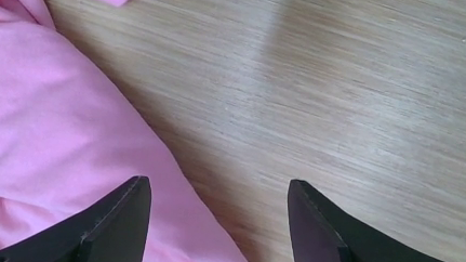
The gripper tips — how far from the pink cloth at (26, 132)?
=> 164 millimetres
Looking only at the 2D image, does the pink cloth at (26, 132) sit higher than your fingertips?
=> yes
